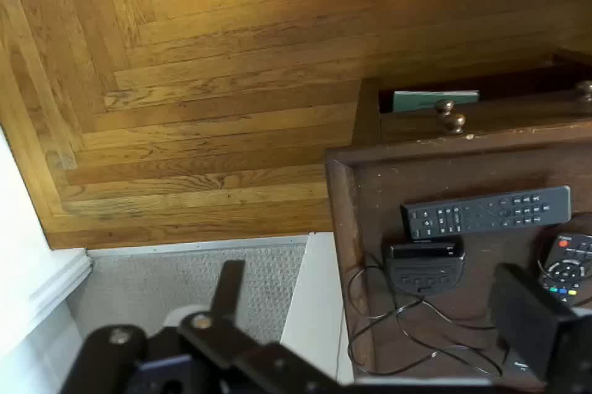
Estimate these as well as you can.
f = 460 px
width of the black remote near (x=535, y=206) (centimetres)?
4.2 centimetres or so.
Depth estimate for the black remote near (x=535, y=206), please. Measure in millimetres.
Roughly 512 millimetres.
